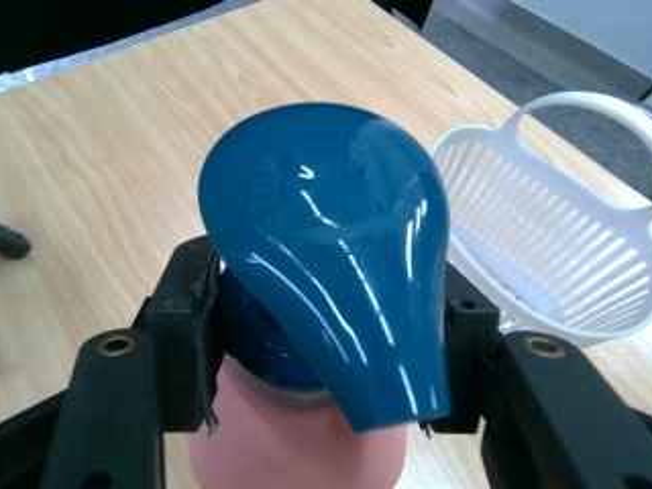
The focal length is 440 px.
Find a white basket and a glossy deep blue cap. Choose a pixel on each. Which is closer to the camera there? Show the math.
White basket: pixel (559, 253), depth ≈ 28.5 cm
Glossy deep blue cap: pixel (324, 208), depth ≈ 6.4 cm
Depths: 6.4 < 28.5
Answer: glossy deep blue cap
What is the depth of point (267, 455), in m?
0.092
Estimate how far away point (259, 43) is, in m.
0.473
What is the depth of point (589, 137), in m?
1.234
